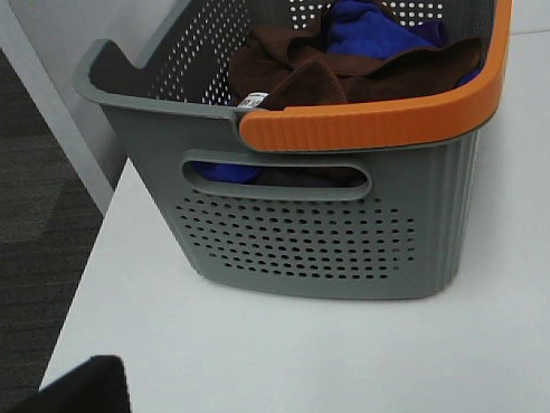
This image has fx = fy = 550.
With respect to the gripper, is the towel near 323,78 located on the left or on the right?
Left.
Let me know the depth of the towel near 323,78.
It's about 18.6 inches away.
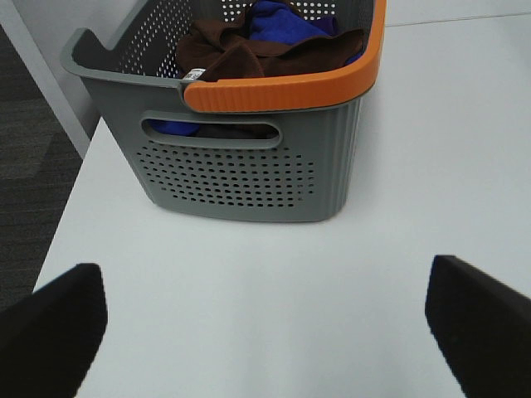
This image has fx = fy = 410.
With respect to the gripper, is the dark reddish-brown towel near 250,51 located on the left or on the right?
Left.
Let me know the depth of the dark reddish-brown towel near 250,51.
It's about 18.5 inches away.
